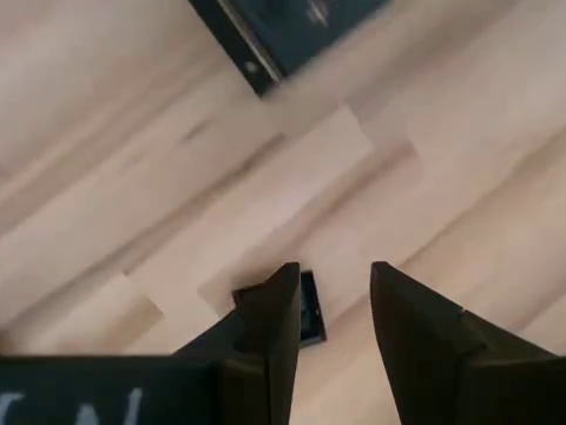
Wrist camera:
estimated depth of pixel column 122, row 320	282 millimeters
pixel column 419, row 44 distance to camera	280 millimeters
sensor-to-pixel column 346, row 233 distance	299 millimeters
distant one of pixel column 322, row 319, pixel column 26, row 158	Pixel column 322, row 319
